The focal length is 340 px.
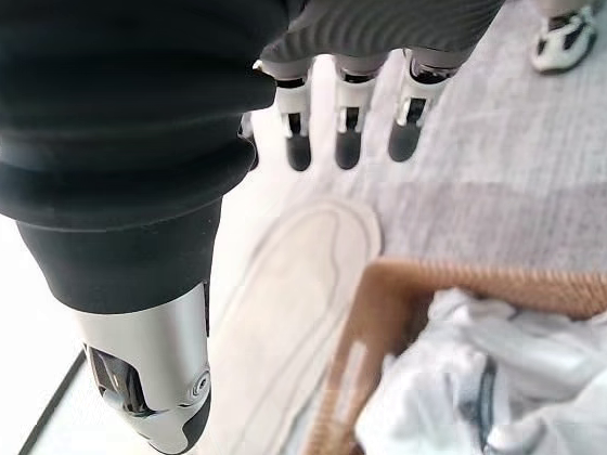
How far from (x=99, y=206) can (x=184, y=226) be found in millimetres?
17

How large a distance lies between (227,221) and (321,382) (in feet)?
2.516

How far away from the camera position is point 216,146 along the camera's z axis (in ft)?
0.221

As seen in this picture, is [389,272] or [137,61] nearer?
[137,61]

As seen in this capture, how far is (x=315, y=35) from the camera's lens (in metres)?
0.096

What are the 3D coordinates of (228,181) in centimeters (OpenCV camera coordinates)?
(-1.5, -1.0, 7.1)

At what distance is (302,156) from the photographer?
163 mm

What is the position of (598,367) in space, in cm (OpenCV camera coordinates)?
(23.1, 11.0, 26.0)

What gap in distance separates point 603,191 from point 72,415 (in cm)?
176.0

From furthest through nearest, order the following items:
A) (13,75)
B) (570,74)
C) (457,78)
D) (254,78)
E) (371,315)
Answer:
(457,78)
(570,74)
(371,315)
(254,78)
(13,75)

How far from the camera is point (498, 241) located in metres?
0.555

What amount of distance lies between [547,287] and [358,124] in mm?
267

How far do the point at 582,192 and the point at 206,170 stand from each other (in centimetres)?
61.9

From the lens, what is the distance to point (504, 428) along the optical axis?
223 millimetres

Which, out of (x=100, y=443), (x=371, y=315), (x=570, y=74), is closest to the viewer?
(x=371, y=315)

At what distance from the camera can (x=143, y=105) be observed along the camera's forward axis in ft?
0.168

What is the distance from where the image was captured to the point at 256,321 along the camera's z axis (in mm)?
854

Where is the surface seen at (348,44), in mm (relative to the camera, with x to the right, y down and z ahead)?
(13, -52, 102)

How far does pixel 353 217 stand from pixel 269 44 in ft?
2.441

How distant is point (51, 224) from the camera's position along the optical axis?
0.166 feet

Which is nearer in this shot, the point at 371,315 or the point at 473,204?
the point at 371,315

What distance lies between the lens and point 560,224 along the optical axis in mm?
506

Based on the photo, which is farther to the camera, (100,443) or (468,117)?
(100,443)
